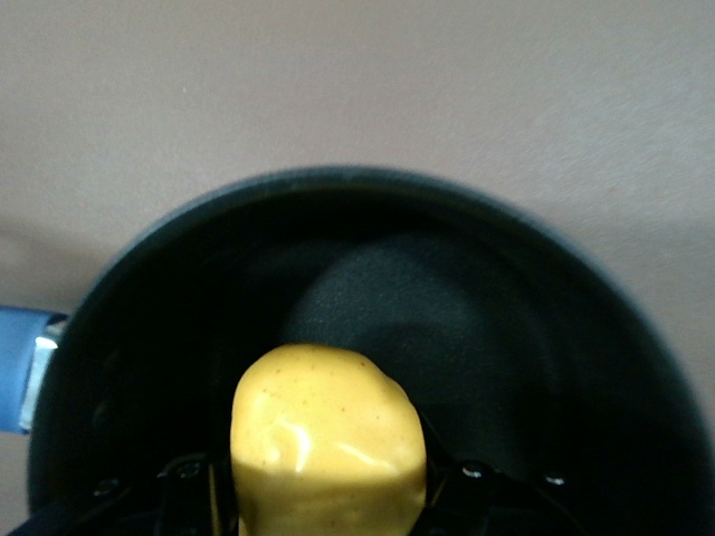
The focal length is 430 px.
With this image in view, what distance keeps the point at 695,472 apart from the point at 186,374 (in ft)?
0.544

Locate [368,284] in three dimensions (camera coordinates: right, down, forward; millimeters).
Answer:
(3, 6, 179)

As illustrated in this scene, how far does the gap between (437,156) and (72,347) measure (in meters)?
0.138

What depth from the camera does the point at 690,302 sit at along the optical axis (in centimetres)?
16.4

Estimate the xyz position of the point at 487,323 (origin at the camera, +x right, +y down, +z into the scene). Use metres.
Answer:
(0.051, 0.021, 0.172)

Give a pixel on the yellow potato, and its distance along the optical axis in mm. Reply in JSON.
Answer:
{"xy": [329, 441], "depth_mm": 112}

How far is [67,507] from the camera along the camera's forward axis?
0.098 m

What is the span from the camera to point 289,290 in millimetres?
184

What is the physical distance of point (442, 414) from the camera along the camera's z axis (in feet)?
0.585

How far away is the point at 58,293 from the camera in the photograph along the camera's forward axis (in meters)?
0.202

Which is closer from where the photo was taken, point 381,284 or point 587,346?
point 587,346

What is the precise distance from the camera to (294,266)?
7.16 inches

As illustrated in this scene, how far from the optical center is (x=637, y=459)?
0.388 ft

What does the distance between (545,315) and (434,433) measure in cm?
6.6

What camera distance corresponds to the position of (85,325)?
0.108 m

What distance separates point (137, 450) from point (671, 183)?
0.216 m

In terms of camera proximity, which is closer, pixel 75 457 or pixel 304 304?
pixel 75 457
